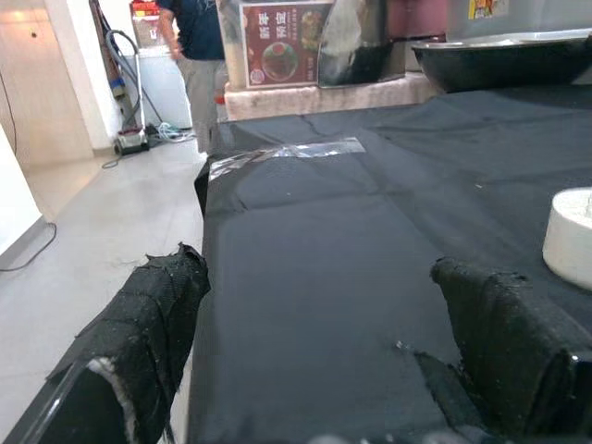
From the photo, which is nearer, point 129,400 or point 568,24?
point 129,400

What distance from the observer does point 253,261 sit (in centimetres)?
23.6

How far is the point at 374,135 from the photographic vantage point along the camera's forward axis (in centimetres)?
47.0

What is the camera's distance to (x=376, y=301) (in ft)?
0.643

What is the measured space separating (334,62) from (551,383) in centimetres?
94.6

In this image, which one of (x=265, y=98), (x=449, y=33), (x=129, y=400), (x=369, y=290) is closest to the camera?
(x=129, y=400)

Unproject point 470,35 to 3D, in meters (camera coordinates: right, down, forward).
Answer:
(0.335, -0.367, 0.744)

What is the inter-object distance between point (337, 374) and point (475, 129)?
41.6 centimetres

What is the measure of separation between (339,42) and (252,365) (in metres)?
0.895

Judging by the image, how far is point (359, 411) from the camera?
14.1 cm

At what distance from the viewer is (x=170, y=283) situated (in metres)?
0.082

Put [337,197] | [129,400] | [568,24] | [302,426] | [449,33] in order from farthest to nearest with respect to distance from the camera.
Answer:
[449,33] > [568,24] > [337,197] > [302,426] > [129,400]

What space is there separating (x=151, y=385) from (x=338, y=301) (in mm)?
137

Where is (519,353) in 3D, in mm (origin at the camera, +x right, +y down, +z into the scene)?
(40, 25, 70)

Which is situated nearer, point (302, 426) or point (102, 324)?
point (102, 324)

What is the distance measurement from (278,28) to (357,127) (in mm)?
507

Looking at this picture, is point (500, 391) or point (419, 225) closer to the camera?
point (500, 391)

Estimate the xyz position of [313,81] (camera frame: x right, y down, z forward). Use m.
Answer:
(0.030, -0.348, 0.941)

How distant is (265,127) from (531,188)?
0.366 meters

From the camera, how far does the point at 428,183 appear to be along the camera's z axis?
325 millimetres

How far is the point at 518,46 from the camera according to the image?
61.3 centimetres

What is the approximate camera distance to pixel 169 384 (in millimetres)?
78

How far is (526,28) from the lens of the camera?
0.623 metres
